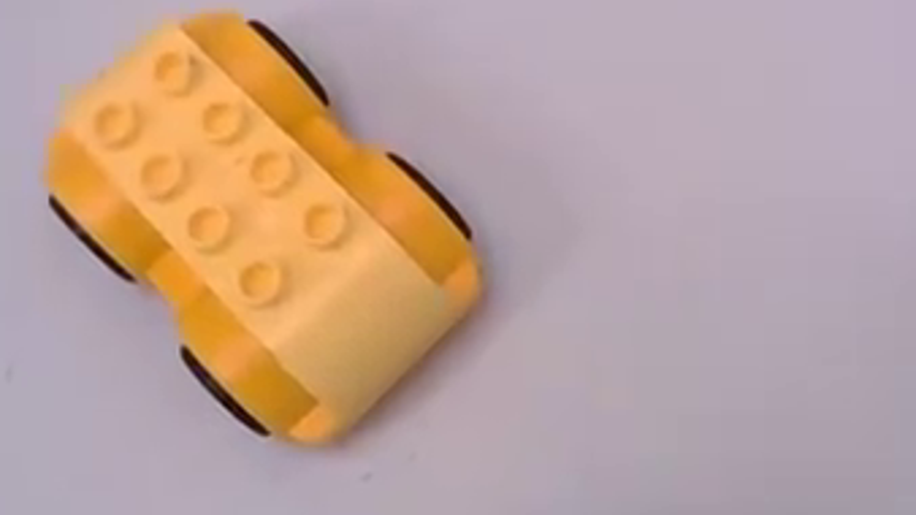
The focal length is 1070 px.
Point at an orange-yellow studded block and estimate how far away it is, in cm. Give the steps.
Pixel: (307, 261)
Edges: (107, 74), (406, 373)
Span in the image = √((406 - 107)² + (373 - 74)²) = 423 px
Actual span ≈ 8.8 cm
Depth = focal length · actual span / span in the image = 1070 · 8.8 / 423 = 22.3 cm
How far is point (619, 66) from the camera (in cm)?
25.3
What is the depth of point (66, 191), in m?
0.220
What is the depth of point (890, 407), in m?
0.221
